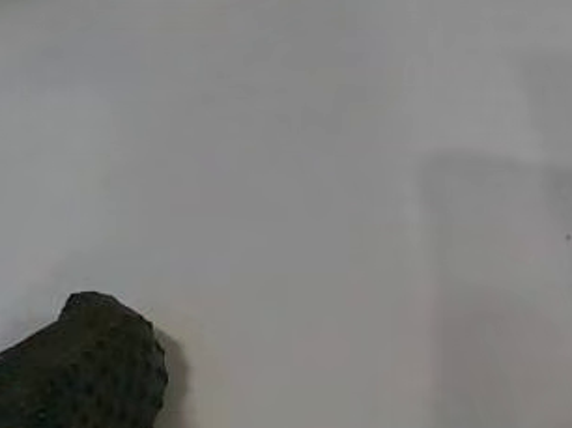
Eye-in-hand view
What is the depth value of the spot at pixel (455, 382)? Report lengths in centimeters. approx. 10.3 centimetres
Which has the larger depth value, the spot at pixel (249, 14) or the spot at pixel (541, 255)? the spot at pixel (249, 14)
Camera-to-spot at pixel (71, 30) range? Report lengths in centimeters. approx. 14.6 centimetres
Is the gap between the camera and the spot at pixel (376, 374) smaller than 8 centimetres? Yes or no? no
